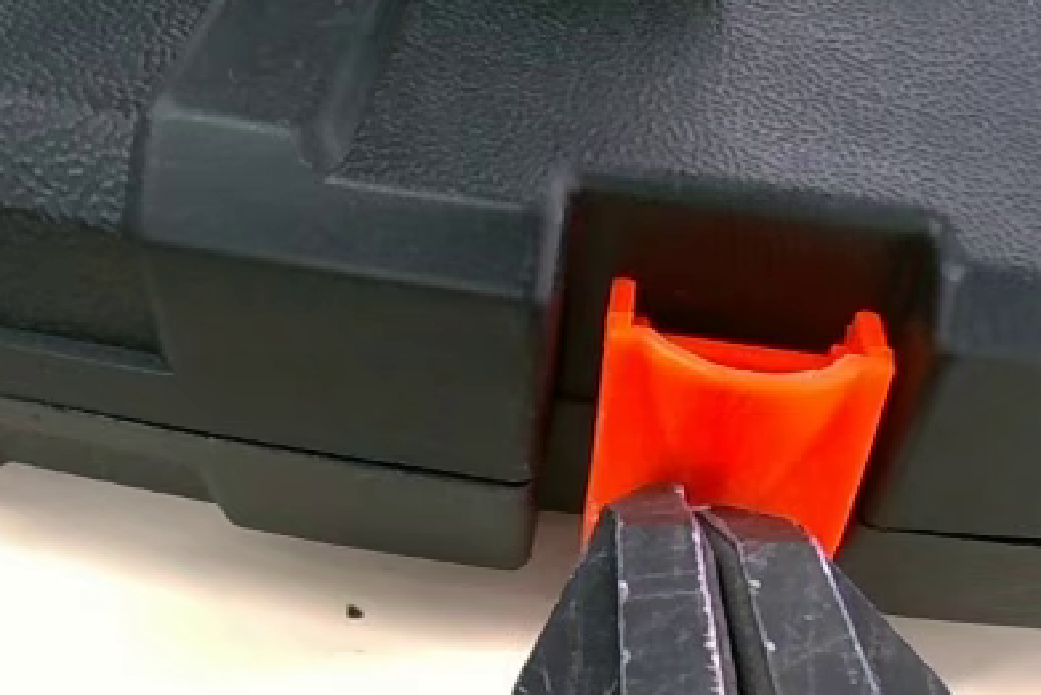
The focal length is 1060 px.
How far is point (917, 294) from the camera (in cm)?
9.6
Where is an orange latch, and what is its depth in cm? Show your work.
Position in the image: (765, 430)
Endpoints: (600, 407), (872, 438)
Span in pixels = √((872 - 600)² + (438 - 407)²) = 274 px
Physical span ≈ 2.5 cm
Depth = focal length · physical span / span in pixels = 1060 · 2.5 / 274 = 9.7 cm
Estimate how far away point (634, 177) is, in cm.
9.5
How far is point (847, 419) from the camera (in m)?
0.097
